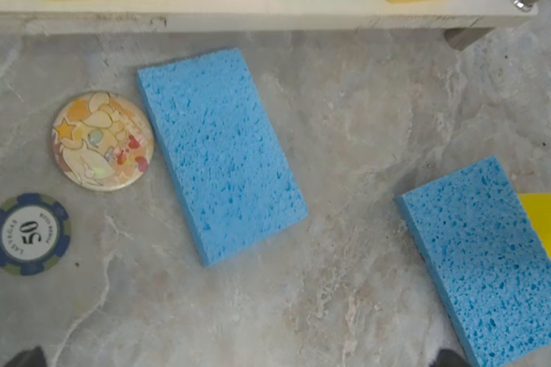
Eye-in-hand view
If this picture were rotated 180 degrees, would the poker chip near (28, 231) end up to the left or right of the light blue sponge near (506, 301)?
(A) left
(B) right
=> B
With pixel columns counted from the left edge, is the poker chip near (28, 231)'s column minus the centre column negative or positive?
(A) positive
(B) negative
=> B
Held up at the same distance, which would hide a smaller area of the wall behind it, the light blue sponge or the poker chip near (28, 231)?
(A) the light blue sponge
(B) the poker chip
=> B
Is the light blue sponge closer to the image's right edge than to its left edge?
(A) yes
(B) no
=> A
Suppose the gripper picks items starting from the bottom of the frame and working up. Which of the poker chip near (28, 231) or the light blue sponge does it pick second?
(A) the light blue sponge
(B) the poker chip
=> B
